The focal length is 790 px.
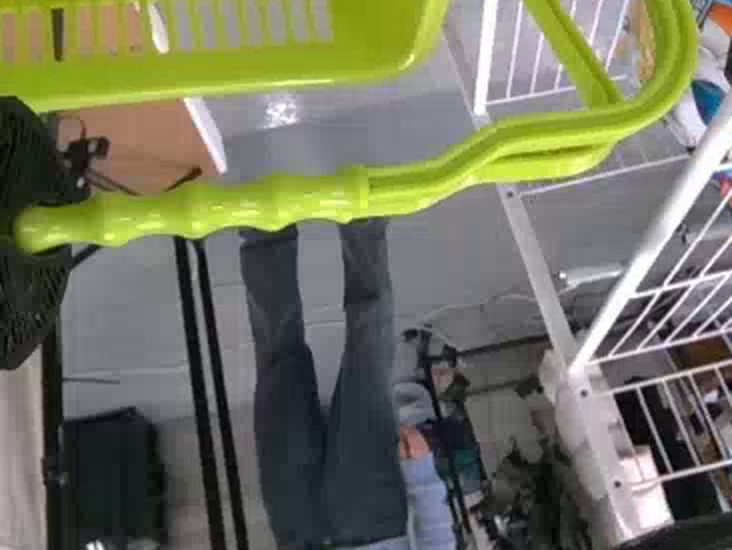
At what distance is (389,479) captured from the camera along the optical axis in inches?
61.78

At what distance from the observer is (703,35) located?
0.59 metres

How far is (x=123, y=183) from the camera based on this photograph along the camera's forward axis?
62.59 inches

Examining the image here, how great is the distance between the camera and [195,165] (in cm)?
164.0

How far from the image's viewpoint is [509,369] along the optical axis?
3.35 meters

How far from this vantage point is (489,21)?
0.65 metres

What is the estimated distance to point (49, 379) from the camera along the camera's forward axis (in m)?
1.19

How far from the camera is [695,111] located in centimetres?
63.6
